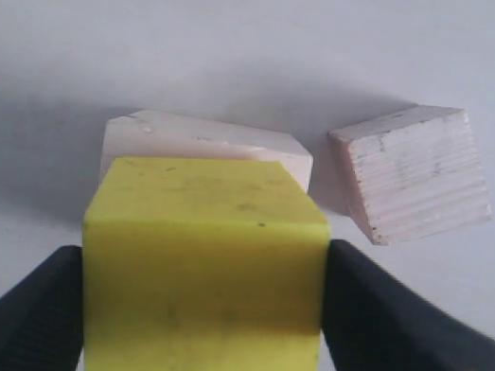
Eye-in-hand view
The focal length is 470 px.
If this photo were mirrored left-to-right, would the bright yellow cube at column 205, row 251 then appear to the left of the smallest pale cube at column 410, row 168?
Answer: no
Were both items moved onto the same ray from the camera without changing their distances, which would be the occluder, the smallest pale cube at column 410, row 168 or the bright yellow cube at column 205, row 251?
Answer: the bright yellow cube
With the origin at the bright yellow cube at column 205, row 251 and x increasing to the right in the image, is the smallest pale cube at column 410, row 168's x coordinate negative or positive?
Answer: positive
If you set aside whichever of the smallest pale cube at column 410, row 168 and the bright yellow cube at column 205, row 251 is farther from the camera, is the bright yellow cube at column 205, row 251 what remains?
Answer: yes
